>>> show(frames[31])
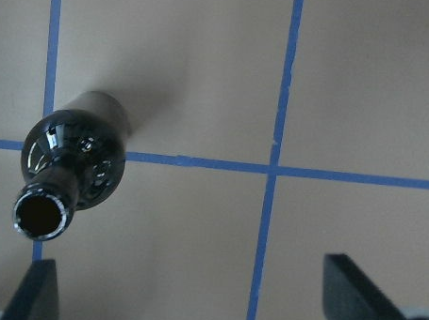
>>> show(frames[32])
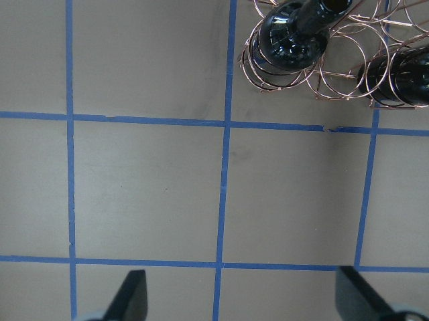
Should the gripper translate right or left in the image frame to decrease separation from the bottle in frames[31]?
left
